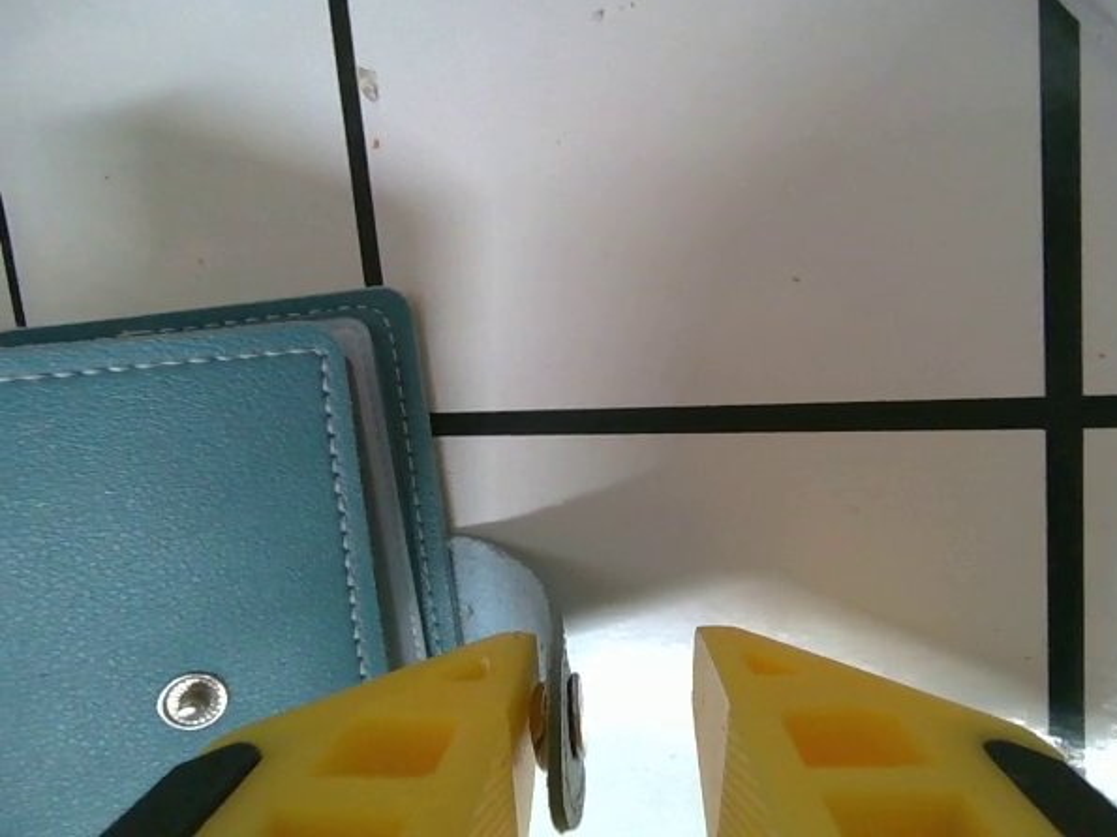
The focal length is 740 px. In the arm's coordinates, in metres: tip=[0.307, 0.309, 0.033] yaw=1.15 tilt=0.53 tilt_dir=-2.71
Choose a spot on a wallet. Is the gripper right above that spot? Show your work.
Wallet: at (228, 547)
Where the gripper would land: (671, 605)
Gap right in the picture ≈ -0.054 m
Gap up in the picture ≈ 0.012 m
Picture right, in the arm's axes = (cos(yaw), sin(yaw)) = (cos(1.15), sin(1.15)) = (0.408, 0.913)
Picture up, in the arm's axes = (-sin(yaw), cos(yaw)) = (-0.913, 0.408)
Move = gap right × picture right + gap up × picture up = -0.054 × (0.408, 0.913) + 0.012 × (-0.913, 0.408) = (-0.033, -0.044) m
Target = tip + move = (0.307, 0.309) + (-0.033, -0.044) = (0.274, 0.265) m
Distance to move = √((-0.033)² + (-0.044)²) = 0.055 m
Lined up (within 0.02 m)? 0.055 ≥ 0.02, so no
